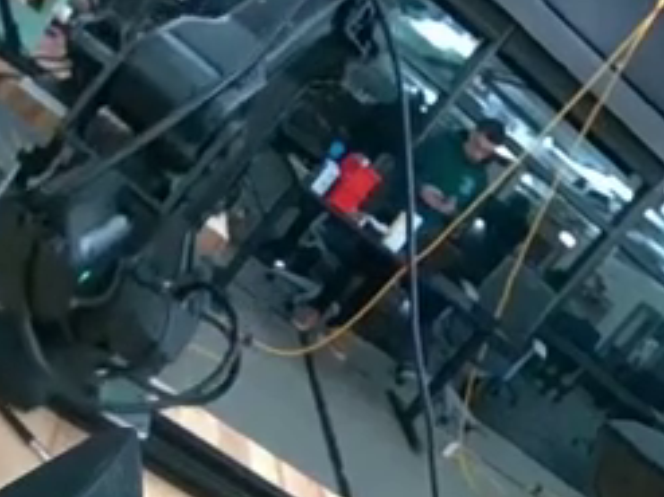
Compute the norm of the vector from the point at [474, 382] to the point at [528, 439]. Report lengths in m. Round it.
0.46 metres.
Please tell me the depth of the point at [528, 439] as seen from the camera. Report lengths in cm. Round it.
482 centimetres.
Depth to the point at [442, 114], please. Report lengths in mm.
4480 millimetres.
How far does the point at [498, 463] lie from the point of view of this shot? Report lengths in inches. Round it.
191 inches.
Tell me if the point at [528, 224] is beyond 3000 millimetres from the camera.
Yes.
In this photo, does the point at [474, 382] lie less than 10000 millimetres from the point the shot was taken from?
Yes.
